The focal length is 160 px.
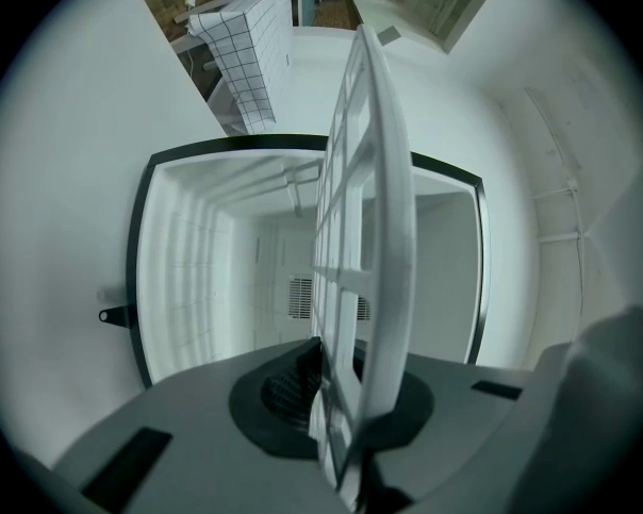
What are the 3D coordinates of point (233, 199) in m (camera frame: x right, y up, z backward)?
(-0.145, 0.095, -0.239)

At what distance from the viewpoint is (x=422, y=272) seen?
0.249m

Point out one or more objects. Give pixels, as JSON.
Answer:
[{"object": "shelf", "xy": [371, 218]}]

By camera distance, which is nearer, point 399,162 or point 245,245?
point 399,162

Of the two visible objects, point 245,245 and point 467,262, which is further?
point 245,245

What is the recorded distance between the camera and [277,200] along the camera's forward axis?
249mm

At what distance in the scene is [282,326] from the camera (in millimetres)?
336

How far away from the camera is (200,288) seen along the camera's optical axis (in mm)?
246

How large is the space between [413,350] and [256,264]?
0.358 metres

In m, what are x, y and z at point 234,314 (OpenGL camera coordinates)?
(-0.197, -0.131, -0.328)

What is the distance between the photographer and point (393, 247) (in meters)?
0.040

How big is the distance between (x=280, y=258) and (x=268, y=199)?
0.137 meters

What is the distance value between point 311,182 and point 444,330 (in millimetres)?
277

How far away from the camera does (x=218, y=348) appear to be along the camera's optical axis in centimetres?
28.5

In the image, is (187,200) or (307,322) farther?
(307,322)

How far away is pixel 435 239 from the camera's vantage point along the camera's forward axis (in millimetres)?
220

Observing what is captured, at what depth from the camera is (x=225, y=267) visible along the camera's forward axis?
320 millimetres

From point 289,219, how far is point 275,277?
12.8cm
